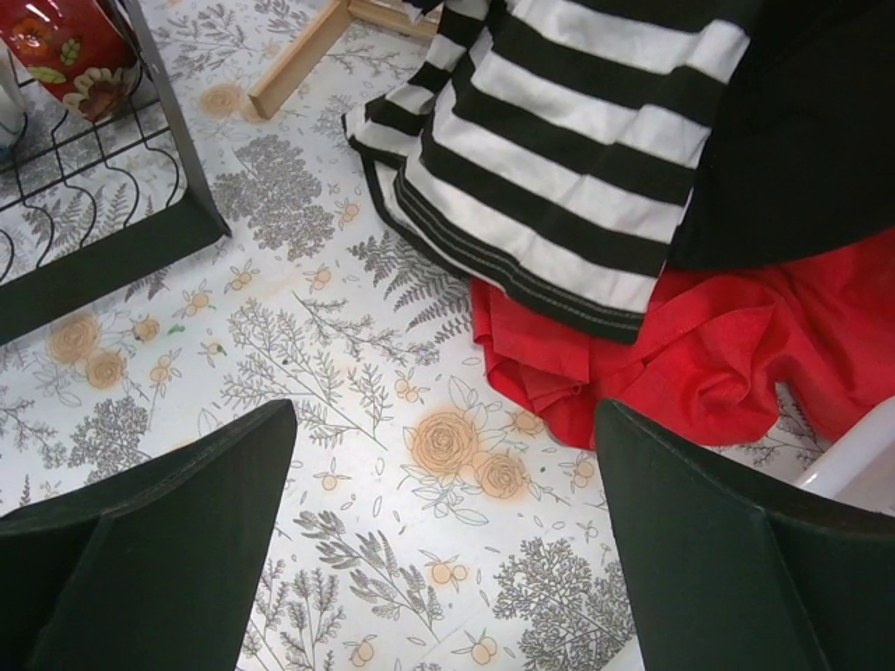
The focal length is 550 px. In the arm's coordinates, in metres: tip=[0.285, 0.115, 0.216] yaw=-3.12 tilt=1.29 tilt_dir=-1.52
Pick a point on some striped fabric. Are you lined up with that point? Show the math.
Striped fabric: pixel (513, 143)
Going straight down, the gripper lands at: (475, 508)
Offset right in the picture ≈ 0.029 m
Offset up in the picture ≈ 0.168 m
Picture right, in the arm's axes = (cos(yaw), sin(yaw)) = (cos(-3.12), sin(-3.12)) = (-1.000, -0.022)
Picture up, in the arm's axes = (-sin(yaw), cos(yaw)) = (0.022, -1.000)
Move = offset right × picture right + offset up × picture up = 0.029 × (-1.000, -0.022) + 0.168 × (0.022, -1.000) = (-0.025, -0.169) m
Target = tip + move = (0.285, 0.115) + (-0.025, -0.169) = (0.260, -0.054) m
Distance to move = √((-0.025)² + (-0.169)²) = 0.171 m
Lined up (within 0.02 m)? 0.171 ≥ 0.02, so no
